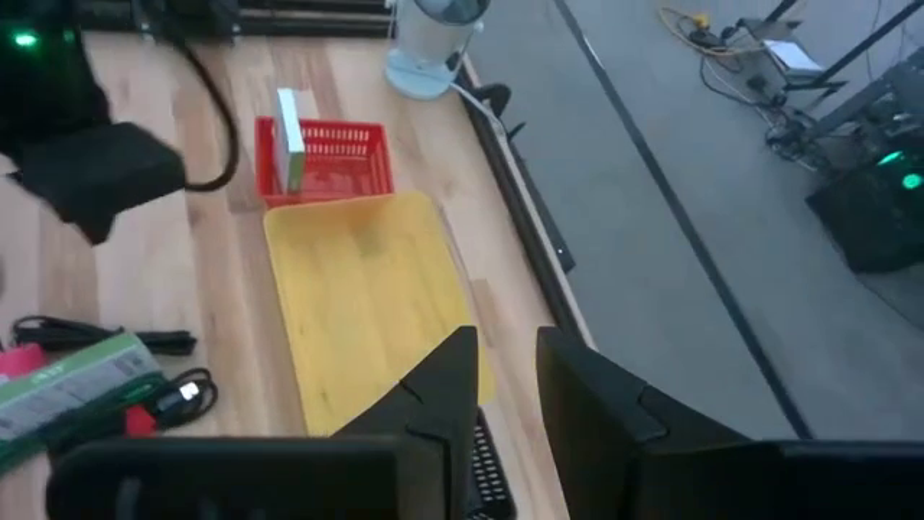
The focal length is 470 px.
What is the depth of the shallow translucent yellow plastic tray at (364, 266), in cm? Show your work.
Actual size ≈ 20.9 cm
Edges: (286, 325), (461, 288)
Apparent size = sqrt((461 - 286)^2 + (325 - 288)^2) = 179 px
Depth = focal length * actual size / apparent size = 470 * 20.9 / 179 = 54.9 cm
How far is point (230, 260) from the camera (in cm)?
51.9
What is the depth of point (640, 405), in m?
0.068
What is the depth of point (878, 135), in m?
2.355
